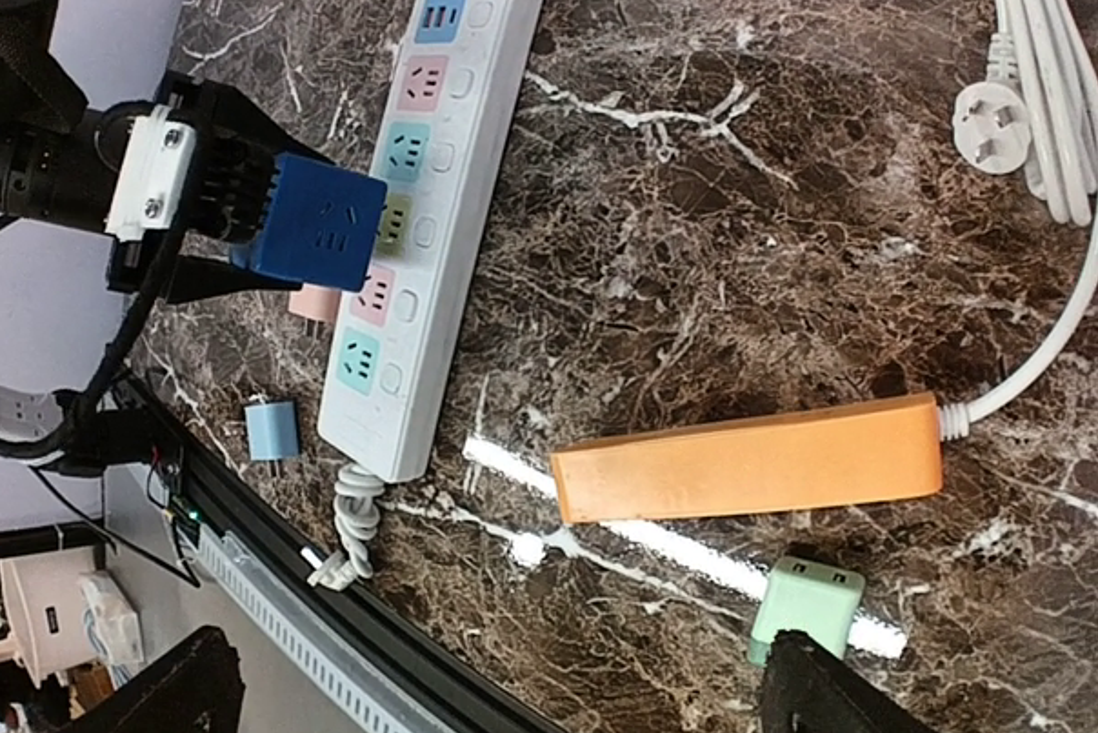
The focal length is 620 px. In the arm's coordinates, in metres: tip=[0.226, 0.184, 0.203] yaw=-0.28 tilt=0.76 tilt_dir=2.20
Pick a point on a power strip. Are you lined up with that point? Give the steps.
Power strip: pixel (464, 55)
Where the gripper would land if it went straight down: (745, 497)
Error right in the image: about -0.148 m
Error up in the image: about 0.215 m
Image right, in the arm's axes = (cos(yaw), sin(yaw)) = (cos(-0.28), sin(-0.28)) = (0.961, -0.276)
Image up, in the arm's axes = (-sin(yaw), cos(yaw)) = (0.276, 0.961)
Move = error right * image right + error up * image up = -0.148 * (0.961, -0.276) + 0.215 * (0.276, 0.961) = (-0.083, 0.247) m
Target = tip + move = (0.226, 0.184) + (-0.083, 0.247) = (0.143, 0.431) m
Length of the move = sqrt((-0.083)^2 + 0.247^2) = 0.261 m
Lined up (within 0.02 m)? 0.261 >= 0.02, so no
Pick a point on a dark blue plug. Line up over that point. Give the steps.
Dark blue plug: pixel (319, 239)
Where the gripper would land if it went straight down: (745, 497)
Error right in the image: about -0.188 m
Error up in the image: about 0.108 m
Image right, in the arm's axes = (cos(yaw), sin(yaw)) = (cos(-0.28), sin(-0.28)) = (0.961, -0.276)
Image up, in the arm's axes = (-sin(yaw), cos(yaw)) = (0.276, 0.961)
Move = error right * image right + error up * image up = -0.188 * (0.961, -0.276) + 0.108 * (0.276, 0.961) = (-0.151, 0.156) m
Target = tip + move = (0.226, 0.184) + (-0.151, 0.156) = (0.075, 0.340) m
Length of the move = sqrt((-0.151)^2 + 0.156^2) = 0.217 m
Lined up to begin with (within 0.02 m)? 0.217 >= 0.02, so no
